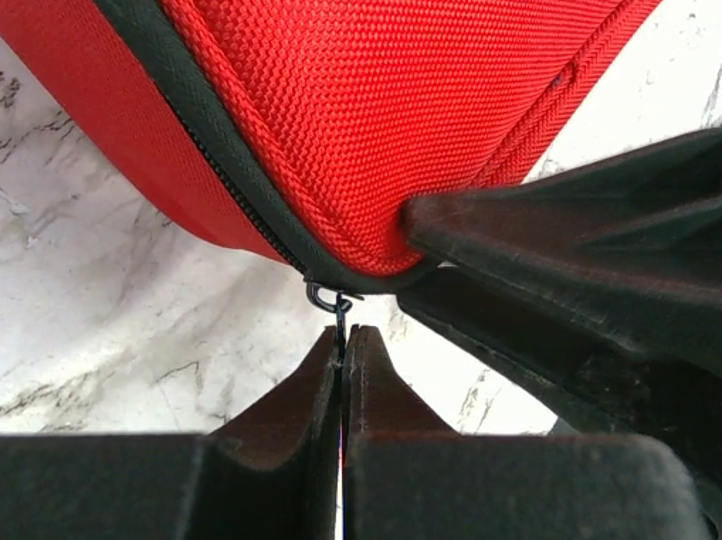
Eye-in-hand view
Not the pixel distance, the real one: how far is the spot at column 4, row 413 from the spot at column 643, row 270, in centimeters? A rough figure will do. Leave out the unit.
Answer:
17
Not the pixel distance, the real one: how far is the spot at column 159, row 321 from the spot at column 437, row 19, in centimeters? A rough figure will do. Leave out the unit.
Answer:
13
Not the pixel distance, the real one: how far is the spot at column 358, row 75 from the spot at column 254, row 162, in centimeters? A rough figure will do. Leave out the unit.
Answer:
3
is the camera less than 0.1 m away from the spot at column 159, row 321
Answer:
No.
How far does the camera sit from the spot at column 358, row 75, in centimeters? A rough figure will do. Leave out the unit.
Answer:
11
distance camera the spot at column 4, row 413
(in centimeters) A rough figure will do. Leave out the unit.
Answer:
16
